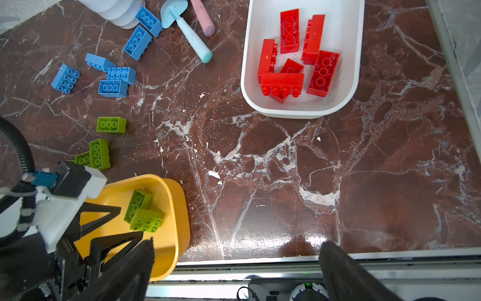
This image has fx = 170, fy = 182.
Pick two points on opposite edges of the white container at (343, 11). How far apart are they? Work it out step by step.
True span ~ 16.3 cm
Edge pixels: (243, 52), (359, 61)
Span in pixels = sqrt((359 - 243)**2 + (61 - 52)**2) = 116 px
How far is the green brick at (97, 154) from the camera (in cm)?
40.6
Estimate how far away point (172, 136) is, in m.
0.368
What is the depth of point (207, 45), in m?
0.366
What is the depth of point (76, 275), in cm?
20.3
